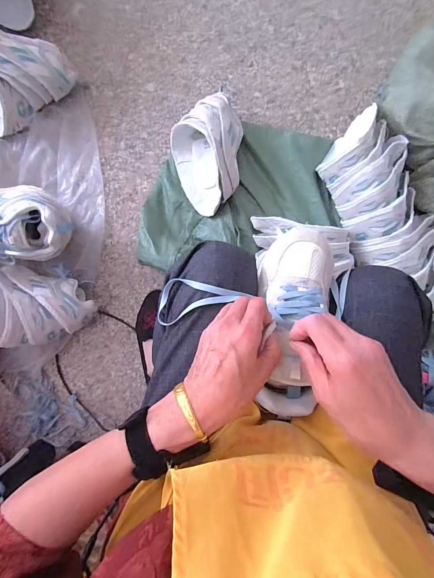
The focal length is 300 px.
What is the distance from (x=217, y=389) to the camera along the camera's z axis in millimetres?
272

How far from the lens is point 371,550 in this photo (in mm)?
151

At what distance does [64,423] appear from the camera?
30.37 inches

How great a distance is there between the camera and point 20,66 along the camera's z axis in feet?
2.278

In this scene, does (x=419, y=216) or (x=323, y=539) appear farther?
(x=419, y=216)

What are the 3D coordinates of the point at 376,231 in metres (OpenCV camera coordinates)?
(0.361, -0.130, 0.680)

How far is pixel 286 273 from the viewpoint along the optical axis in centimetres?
37.8

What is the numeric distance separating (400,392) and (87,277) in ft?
2.401

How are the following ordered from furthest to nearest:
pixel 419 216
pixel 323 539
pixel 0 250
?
1. pixel 419 216
2. pixel 0 250
3. pixel 323 539

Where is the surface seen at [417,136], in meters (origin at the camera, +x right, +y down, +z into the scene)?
(0.475, -0.362, 0.710)

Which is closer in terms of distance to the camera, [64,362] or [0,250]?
[0,250]

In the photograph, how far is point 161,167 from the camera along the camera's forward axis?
0.808 metres

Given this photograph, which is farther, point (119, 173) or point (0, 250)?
point (119, 173)

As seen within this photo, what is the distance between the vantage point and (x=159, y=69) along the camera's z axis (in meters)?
0.836

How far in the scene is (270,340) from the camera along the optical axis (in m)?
0.333

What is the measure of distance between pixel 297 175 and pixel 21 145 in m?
0.736

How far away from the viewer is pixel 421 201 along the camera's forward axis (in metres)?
0.749

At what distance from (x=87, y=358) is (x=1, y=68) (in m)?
0.706

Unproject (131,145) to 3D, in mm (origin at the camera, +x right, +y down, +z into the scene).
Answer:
(-235, -394, 823)

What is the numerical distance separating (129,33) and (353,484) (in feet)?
3.707

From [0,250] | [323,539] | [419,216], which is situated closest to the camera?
[323,539]

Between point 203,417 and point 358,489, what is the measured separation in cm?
12.8

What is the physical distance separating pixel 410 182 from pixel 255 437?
2.500 feet
